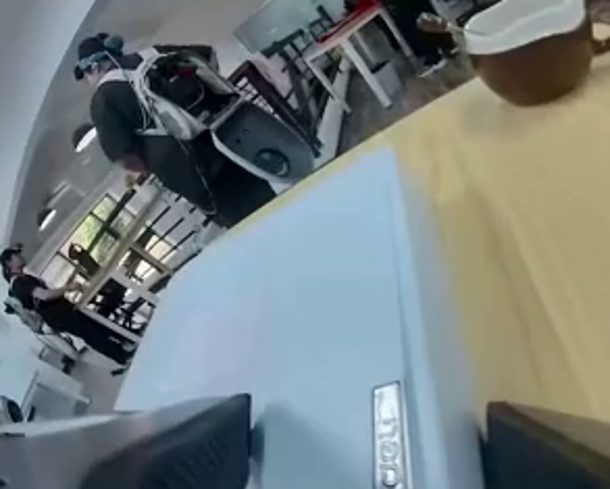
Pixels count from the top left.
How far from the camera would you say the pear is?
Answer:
not in the image
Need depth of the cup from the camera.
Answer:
0.16 m
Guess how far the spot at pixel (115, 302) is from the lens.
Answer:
3.37 m
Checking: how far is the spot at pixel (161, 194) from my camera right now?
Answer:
2.77 m
